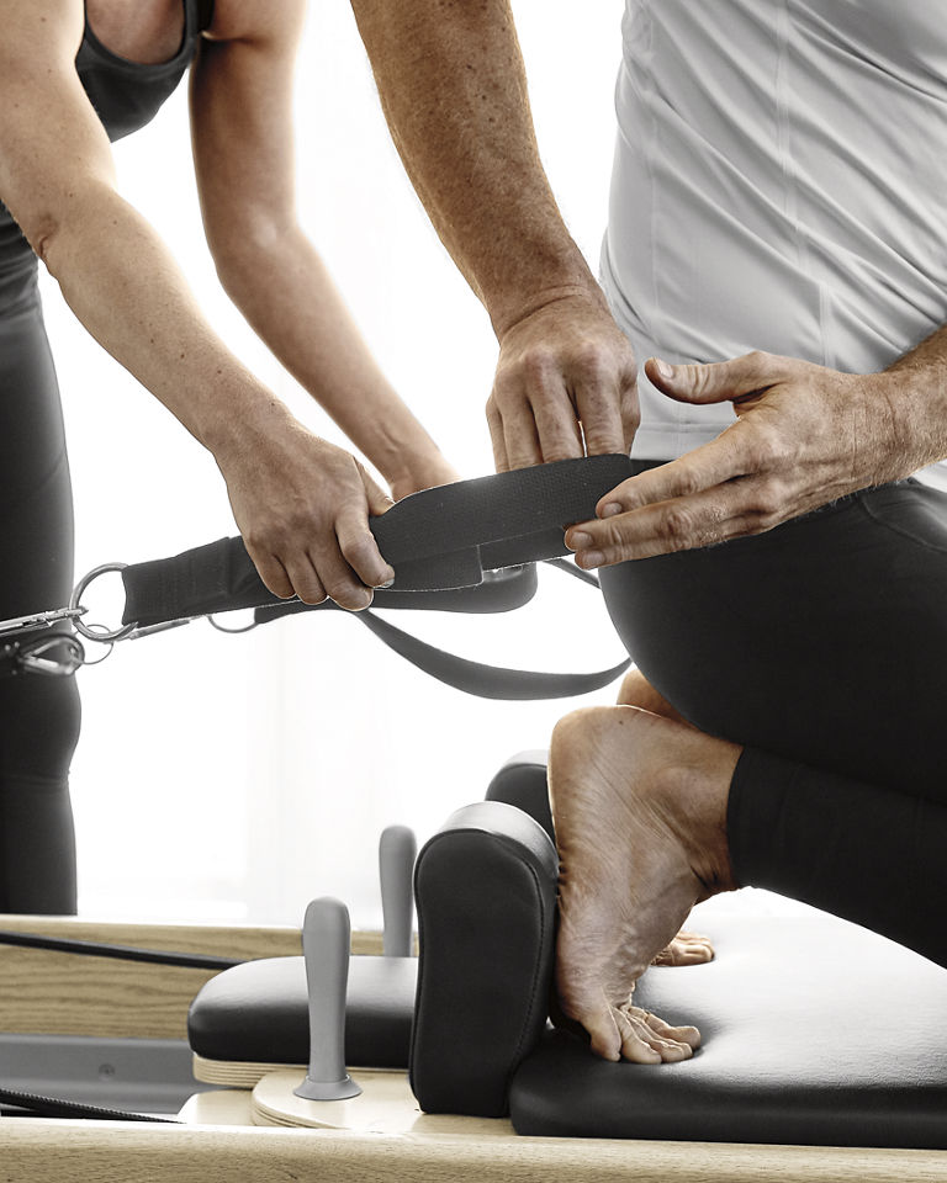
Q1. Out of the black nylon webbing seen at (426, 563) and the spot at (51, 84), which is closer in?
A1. Looking at the black nylon webbing seen at (426, 563) and the spot at (51, 84), what sits nearer the lens is the black nylon webbing seen at (426, 563).

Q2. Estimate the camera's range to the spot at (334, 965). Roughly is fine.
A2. The range from the camera to the spot at (334, 965) is 4 ft.

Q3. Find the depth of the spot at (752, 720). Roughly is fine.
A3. The z-distance from the camera to the spot at (752, 720) is 4 ft.

